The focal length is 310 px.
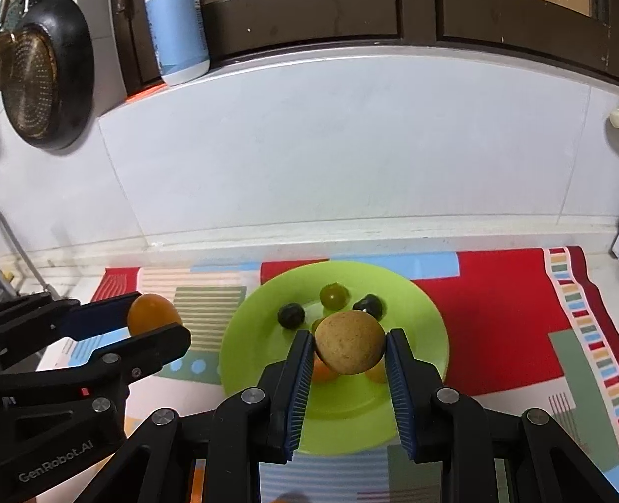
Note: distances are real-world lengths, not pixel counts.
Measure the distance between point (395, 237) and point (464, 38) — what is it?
25.2cm

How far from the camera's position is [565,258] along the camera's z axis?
0.295 metres

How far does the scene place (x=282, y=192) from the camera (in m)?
0.338

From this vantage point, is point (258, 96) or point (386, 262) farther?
point (386, 262)

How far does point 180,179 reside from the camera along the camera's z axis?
1.112ft

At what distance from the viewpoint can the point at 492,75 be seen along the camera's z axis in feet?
0.719

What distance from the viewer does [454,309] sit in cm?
29.4

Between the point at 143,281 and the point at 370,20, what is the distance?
0.443 m

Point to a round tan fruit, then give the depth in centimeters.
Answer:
(349, 342), 10.2 centimeters

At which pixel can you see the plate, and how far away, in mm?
[424, 325], 270 mm

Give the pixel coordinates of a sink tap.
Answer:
(19, 245)

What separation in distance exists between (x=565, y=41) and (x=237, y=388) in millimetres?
536

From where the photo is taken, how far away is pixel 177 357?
134 millimetres

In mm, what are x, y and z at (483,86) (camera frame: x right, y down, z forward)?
(162, -162, 229)

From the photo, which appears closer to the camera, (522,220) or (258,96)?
(258,96)

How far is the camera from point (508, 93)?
0.226 metres

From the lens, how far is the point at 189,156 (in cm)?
31.8

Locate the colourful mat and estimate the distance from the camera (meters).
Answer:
(518, 311), 0.272 meters

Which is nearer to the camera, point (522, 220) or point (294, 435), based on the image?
point (294, 435)

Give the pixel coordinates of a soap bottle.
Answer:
(176, 17)

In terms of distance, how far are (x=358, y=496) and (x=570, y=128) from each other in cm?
41.9

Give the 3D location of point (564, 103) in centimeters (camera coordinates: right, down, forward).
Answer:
(26.6, -16.4, 21.3)
